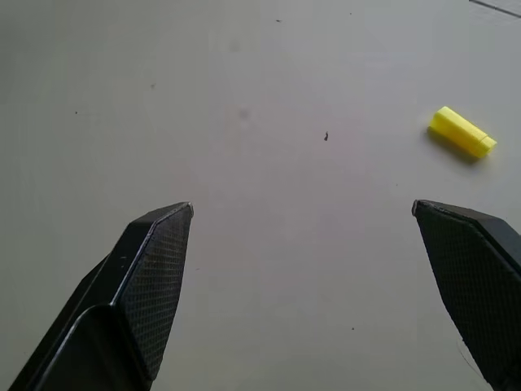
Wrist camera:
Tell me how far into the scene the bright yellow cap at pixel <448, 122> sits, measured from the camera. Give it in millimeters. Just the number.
174
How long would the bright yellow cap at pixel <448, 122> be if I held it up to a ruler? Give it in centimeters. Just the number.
3.3
